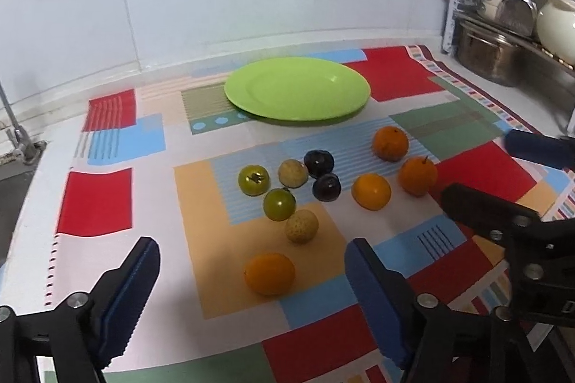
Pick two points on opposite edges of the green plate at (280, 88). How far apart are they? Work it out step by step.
Physical size ≈ 21.6 cm
Edges: (224, 89), (370, 89)
Size in pixels = 370 - 224 = 146 px
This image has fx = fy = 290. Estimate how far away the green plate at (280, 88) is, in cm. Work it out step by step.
Depth = focal length × physical size / size in pixels = 290 × 21.6 / 146 = 42.9 cm
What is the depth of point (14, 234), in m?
0.252
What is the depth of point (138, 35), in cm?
42.9
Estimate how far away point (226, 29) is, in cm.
47.1
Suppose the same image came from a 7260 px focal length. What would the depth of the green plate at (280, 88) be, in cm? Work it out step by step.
Depth = focal length × physical size / size in pixels = 7260 × 21.6 / 146 = 1074.1 cm
